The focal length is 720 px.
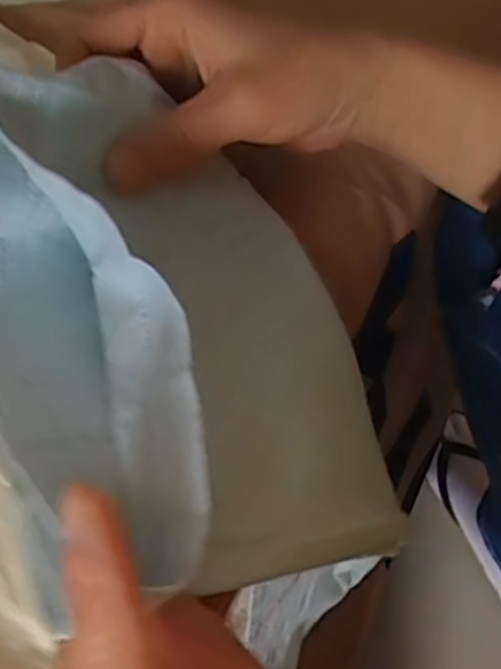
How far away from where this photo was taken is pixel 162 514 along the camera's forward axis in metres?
0.191

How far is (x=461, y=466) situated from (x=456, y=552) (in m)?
0.081

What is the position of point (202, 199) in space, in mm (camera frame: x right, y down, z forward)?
(-18, -53, 281)

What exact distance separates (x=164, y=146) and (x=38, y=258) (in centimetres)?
5.9

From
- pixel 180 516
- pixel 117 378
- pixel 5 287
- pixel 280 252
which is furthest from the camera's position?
pixel 280 252

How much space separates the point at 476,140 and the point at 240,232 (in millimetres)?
107

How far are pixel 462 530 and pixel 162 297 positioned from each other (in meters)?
0.567

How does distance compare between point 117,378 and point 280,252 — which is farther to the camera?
point 280,252

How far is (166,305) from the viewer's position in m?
0.209

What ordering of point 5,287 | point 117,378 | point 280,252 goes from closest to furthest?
1. point 117,378
2. point 5,287
3. point 280,252

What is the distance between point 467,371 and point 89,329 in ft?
0.934

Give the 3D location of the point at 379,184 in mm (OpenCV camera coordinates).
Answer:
(66, -77, 358)

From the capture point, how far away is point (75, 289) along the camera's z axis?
0.797 feet

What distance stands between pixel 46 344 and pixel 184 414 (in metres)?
0.058

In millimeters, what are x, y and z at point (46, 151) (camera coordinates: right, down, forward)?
(-65, -59, 235)

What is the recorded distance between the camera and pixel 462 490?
693 millimetres

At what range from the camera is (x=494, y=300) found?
36.5cm

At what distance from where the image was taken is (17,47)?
38.2 centimetres

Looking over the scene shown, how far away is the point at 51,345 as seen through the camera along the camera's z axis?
0.228 metres

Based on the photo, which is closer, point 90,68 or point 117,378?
point 117,378

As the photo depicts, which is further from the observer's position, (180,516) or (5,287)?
(5,287)

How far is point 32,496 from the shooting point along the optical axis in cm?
18.3

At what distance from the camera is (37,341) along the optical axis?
0.228m
